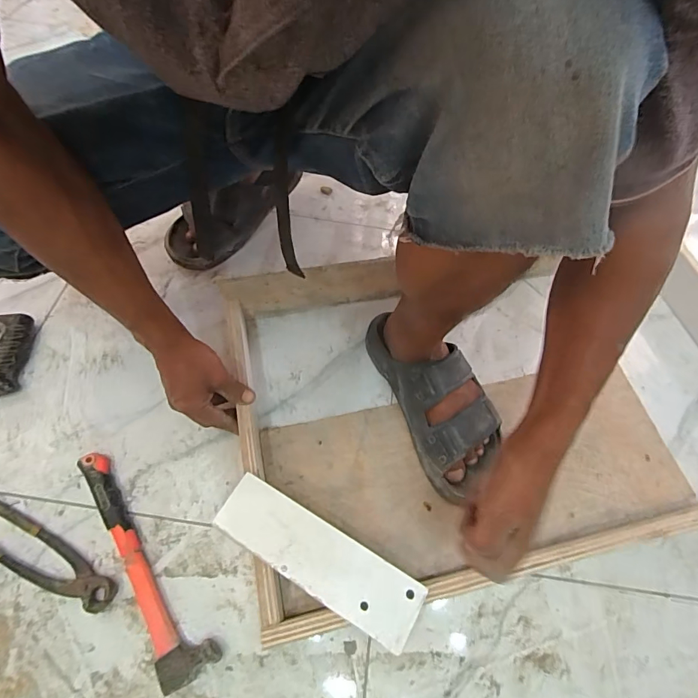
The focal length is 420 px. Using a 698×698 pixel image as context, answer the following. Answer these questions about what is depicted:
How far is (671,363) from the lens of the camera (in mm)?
630

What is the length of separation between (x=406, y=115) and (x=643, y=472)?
0.540m

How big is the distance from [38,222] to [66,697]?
0.437m

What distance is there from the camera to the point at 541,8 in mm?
153

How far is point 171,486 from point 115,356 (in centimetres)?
20.2

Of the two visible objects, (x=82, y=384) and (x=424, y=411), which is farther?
(x=82, y=384)

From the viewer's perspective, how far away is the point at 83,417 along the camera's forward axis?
0.531 meters

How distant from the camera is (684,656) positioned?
0.441 meters

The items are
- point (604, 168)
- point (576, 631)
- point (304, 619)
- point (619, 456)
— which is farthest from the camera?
point (619, 456)

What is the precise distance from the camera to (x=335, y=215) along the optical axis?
74.4 cm

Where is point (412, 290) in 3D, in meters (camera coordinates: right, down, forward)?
(0.055, -0.050, 0.357)

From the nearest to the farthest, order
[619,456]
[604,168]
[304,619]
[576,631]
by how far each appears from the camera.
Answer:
[604,168] → [304,619] → [576,631] → [619,456]

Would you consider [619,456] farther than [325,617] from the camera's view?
Yes

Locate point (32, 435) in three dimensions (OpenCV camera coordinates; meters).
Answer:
(-0.386, 0.106, 0.515)

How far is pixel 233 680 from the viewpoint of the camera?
16.38 inches

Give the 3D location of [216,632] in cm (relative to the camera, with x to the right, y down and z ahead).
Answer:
(-13.6, 29.2, 43.6)

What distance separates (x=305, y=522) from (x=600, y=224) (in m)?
0.366

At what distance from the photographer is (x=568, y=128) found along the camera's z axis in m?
0.170

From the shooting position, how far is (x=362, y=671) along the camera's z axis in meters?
0.423

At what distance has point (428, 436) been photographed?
49.2 cm

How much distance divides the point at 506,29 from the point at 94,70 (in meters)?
0.388

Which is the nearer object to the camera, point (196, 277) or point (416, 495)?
point (416, 495)

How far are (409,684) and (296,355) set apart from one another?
39.2cm
